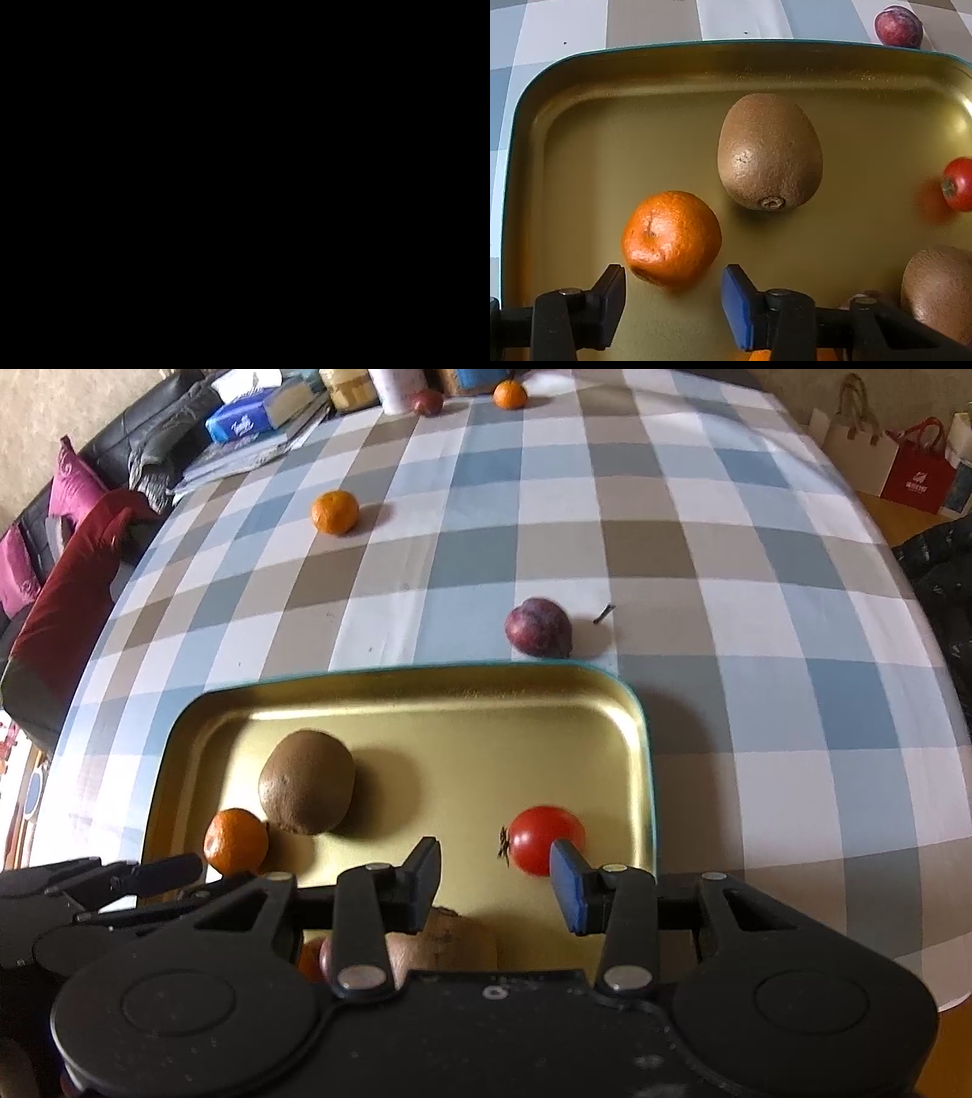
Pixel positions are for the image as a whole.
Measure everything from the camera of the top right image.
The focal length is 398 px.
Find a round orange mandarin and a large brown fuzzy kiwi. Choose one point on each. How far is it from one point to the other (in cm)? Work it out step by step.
Round orange mandarin: at (671, 238), depth: about 16.4 cm
Large brown fuzzy kiwi: at (770, 152), depth: about 17.0 cm
Offset in the image plane: about 5.6 cm
Depth offset = 17.0 - 16.4 = 0.6 cm
Total distance = sqrt(offset in the image plane^2 + depth offset^2) = sqrt(5.6^2 + 0.6^2) = 5.6 cm
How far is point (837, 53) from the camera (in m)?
0.22
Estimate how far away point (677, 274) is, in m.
0.17
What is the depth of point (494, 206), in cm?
20.5
